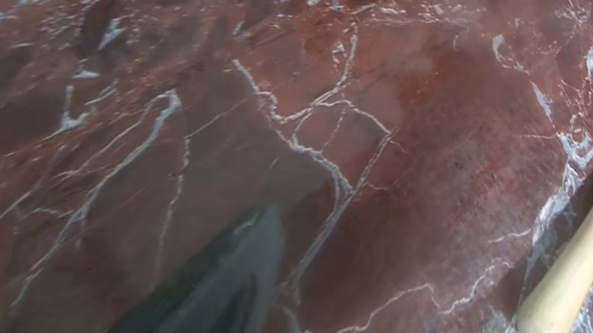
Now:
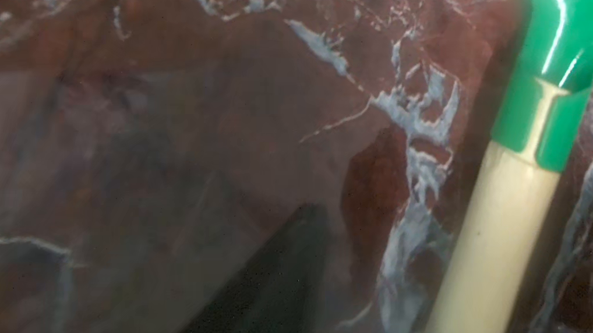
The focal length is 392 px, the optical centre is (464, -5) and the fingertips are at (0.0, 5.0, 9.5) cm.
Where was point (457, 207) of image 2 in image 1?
[582, 200]
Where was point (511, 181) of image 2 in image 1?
out of view
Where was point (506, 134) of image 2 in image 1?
out of view
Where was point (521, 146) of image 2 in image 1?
out of view
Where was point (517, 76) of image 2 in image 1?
out of view
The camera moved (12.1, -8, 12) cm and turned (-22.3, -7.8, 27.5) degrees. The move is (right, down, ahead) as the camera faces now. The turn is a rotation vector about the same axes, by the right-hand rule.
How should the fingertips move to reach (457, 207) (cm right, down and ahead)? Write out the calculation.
In image 1: (582, 200)
Lens distortion: small
Corrected for the turn = (582, 200) rotated by (22.3, 7.8, -27.5) degrees = (674, -42)
Disparity in y = -42 - 207 = -249 px
Pixels from centre = -42 - (-5) = -37 px
Depth = (focal length · move down - pixels from centre · move ahead) / disparity = (392 · (-8) - (-37) · 12) / (-249) = (-3136 - (-444)) / (-249) = -2692 / (-249) = 10.8 cm
Right of the camera ≈ -0.2 cm
Down from the camera ≈ 5.5 cm
From the fingertips = (right, down, depth) - fingertips = (-0.2, 5.5, 10.8) - (0.0, 5.0, 9.5) = (-0.2, 0.5, 1.3) cm
Would the fingertips close on that exact spot? maybe
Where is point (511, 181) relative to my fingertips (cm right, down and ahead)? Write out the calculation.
In image 1: out of view, so can't triangulate
Depth ≈ 8.6 cm
Right of the camera ≈ 1.0 cm
Down from the camera ≈ 3.8 cm
From the fingertips = (right, down, depth) - fingertips = (1.0, 3.8, 8.6) - (0.0, 5.0, 9.5) = (1.0, -1.2, -0.9) cm
Would the fingertips close on that exact spot? maybe
